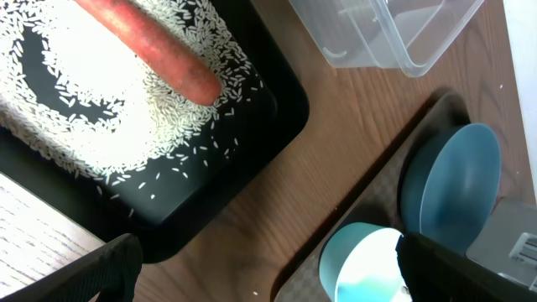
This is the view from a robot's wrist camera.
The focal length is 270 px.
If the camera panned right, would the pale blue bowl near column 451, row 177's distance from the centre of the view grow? No
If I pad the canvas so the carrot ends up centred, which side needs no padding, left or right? Right
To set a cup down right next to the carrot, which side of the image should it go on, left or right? Left
